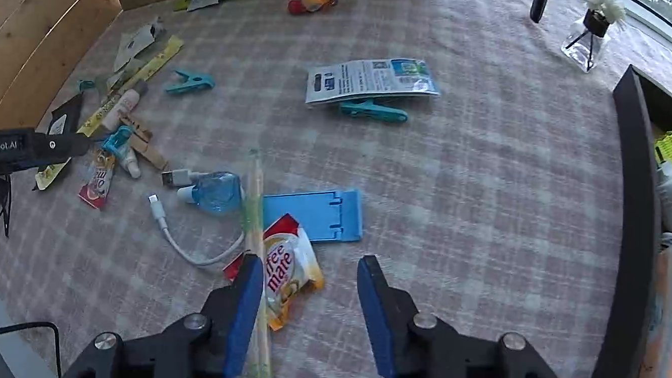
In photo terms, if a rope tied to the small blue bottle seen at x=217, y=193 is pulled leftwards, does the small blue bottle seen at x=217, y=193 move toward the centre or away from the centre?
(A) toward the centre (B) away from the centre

(B)

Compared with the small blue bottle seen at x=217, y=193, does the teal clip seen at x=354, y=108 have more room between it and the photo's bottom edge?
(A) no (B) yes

(B)

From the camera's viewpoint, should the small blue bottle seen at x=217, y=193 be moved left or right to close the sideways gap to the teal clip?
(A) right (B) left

(A)

